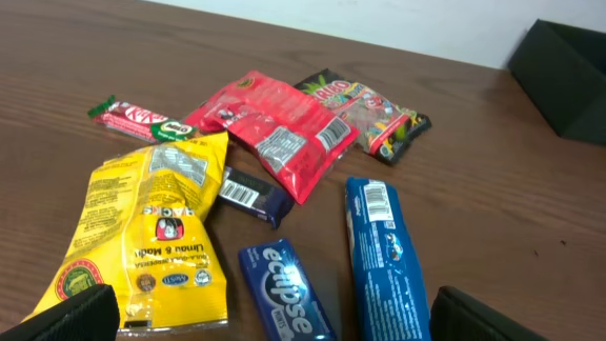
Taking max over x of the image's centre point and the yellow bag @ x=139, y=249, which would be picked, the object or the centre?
The centre.
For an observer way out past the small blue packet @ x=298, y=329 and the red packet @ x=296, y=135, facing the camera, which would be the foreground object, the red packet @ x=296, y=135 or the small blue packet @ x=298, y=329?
The red packet.
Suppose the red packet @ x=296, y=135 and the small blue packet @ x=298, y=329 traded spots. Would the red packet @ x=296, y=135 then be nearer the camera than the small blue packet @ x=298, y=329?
Yes.
